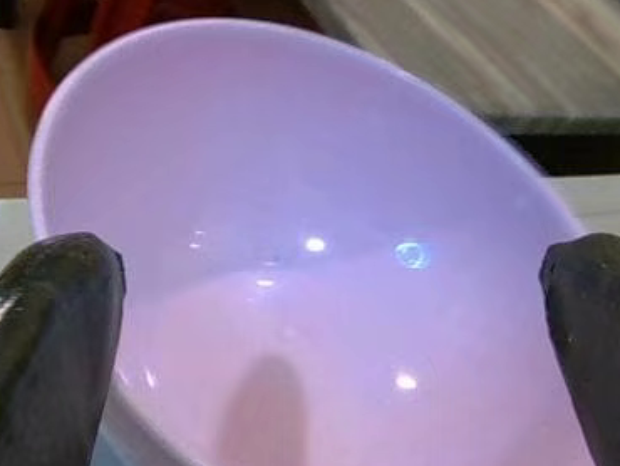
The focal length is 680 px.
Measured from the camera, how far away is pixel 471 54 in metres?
0.381

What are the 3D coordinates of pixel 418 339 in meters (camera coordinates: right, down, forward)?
(0.033, 0.032, 0.204)

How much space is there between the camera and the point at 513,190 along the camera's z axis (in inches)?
7.97

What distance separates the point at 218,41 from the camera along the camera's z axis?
177 mm

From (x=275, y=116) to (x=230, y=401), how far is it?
0.080 m

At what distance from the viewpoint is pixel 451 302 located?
206 millimetres

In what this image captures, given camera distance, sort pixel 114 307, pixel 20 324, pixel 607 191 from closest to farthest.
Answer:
pixel 20 324
pixel 114 307
pixel 607 191

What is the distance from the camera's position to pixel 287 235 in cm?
21.2

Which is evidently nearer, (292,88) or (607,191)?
(292,88)

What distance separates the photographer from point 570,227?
0.194 m

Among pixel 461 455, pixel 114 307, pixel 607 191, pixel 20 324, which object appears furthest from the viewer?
pixel 607 191

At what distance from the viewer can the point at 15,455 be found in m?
0.064

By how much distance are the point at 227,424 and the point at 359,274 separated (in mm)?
65

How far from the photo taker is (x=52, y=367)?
7.2 cm

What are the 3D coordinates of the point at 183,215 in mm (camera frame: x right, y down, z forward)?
(-35, -5, 193)

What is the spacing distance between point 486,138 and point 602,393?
5.16 inches

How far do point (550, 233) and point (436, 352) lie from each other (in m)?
0.048

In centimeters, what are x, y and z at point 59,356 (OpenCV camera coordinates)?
(-2.7, 1.3, 7.3)

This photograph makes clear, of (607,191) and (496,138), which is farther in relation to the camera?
(607,191)

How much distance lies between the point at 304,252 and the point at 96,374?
0.432 feet

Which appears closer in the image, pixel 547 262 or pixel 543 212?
pixel 547 262

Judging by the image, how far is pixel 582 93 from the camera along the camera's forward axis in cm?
40.8
